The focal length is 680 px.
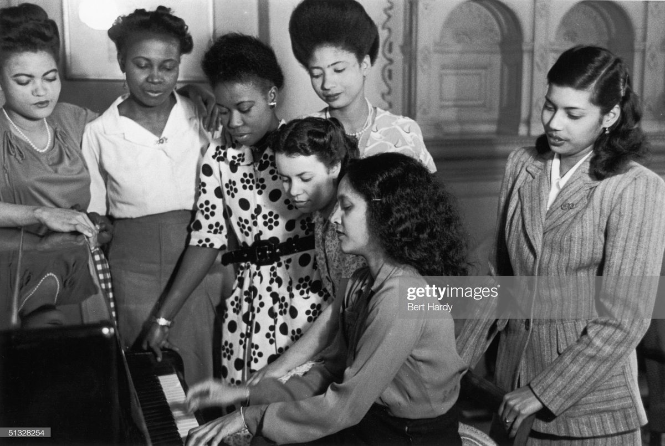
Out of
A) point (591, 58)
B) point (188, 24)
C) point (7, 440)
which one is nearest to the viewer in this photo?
point (7, 440)

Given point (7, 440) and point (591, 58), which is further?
point (591, 58)

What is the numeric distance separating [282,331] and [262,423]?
46cm

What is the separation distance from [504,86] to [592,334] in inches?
27.8

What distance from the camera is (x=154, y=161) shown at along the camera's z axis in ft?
5.29

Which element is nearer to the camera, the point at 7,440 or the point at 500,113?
the point at 7,440

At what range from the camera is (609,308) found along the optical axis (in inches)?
53.9

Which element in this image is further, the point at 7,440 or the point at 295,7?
the point at 295,7

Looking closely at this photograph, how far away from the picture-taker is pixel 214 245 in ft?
5.37

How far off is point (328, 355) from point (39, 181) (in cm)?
75

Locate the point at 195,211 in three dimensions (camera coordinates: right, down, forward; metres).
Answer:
(-0.33, -0.03, 1.65)

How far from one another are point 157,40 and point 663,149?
1.29 m

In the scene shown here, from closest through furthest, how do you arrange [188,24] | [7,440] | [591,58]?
[7,440] → [591,58] → [188,24]

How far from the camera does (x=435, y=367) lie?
4.00 feet

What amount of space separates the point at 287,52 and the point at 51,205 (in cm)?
64

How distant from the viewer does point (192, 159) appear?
5.34ft

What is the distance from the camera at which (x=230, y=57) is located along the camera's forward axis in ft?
4.92

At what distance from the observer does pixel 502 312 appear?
156 cm

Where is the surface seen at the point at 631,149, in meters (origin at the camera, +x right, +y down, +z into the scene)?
(0.59, -0.15, 1.33)

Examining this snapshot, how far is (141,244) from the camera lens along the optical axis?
1647 mm

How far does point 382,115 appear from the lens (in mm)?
1590

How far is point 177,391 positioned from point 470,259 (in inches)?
29.6

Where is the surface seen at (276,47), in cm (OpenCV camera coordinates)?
(-13, -41, 157)
